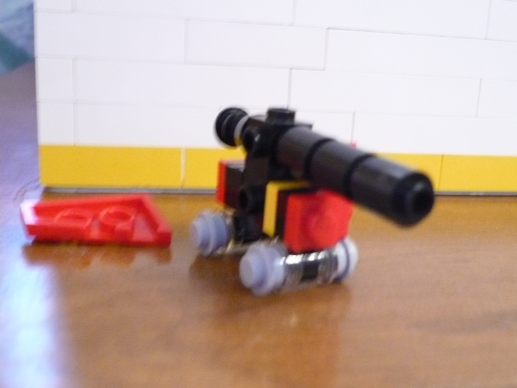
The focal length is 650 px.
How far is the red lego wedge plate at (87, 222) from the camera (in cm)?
12.0
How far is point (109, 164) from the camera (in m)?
0.147
